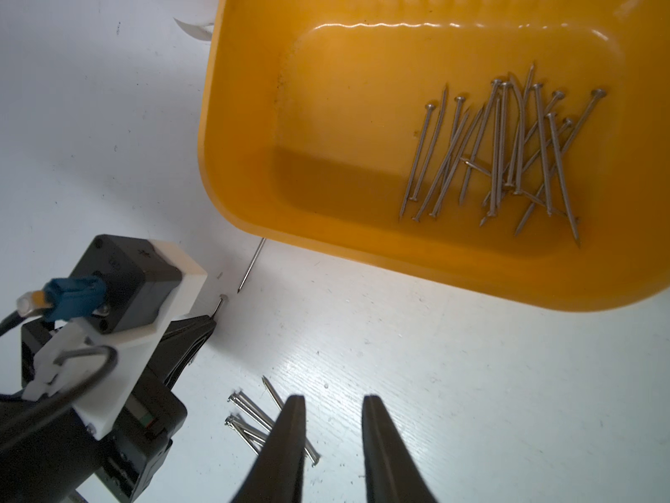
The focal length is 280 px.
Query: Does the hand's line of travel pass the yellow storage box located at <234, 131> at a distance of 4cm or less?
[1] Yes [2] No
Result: 2
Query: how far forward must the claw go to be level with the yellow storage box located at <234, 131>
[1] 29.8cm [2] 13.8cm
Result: 2
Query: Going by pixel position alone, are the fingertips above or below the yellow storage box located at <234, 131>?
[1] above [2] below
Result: 2
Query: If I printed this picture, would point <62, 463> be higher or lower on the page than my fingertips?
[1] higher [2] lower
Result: 2
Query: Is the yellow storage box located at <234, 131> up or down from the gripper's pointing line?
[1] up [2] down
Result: 1
